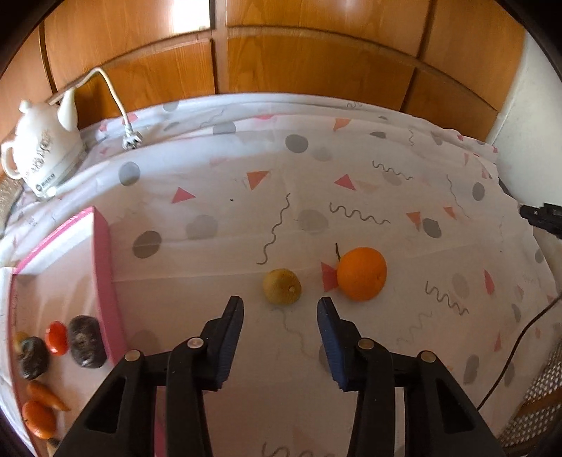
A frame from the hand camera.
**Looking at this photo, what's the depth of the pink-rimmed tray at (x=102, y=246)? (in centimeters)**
14.8 centimeters from the camera.

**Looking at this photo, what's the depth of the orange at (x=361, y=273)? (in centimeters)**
14.1 centimeters from the camera.

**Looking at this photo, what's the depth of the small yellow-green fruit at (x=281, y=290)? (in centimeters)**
14.2 centimeters from the camera.

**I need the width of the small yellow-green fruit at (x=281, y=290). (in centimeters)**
Around 2.7 centimeters, I'd say.

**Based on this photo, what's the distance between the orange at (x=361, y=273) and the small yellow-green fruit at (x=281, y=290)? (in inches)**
Around 2.2 inches.

